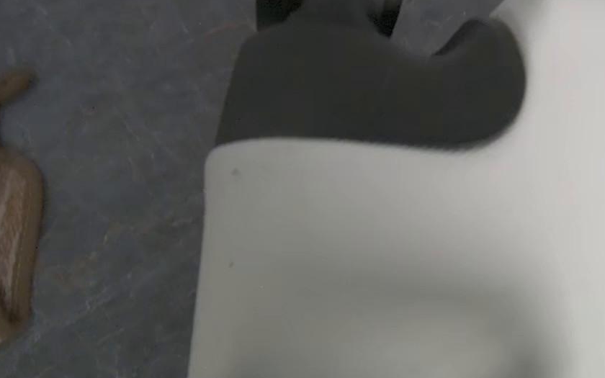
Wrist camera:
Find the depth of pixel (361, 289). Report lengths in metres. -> About 0.109 metres
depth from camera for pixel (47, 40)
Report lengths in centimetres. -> About 33.9 centimetres
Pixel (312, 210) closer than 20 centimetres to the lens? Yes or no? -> Yes
